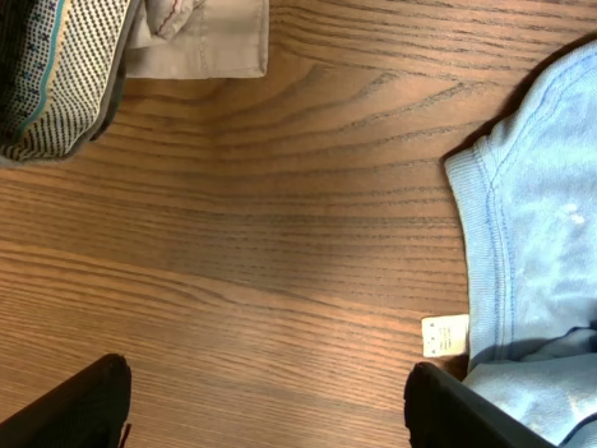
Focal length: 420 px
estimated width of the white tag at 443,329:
1.0 in
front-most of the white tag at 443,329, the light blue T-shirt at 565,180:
The light blue T-shirt
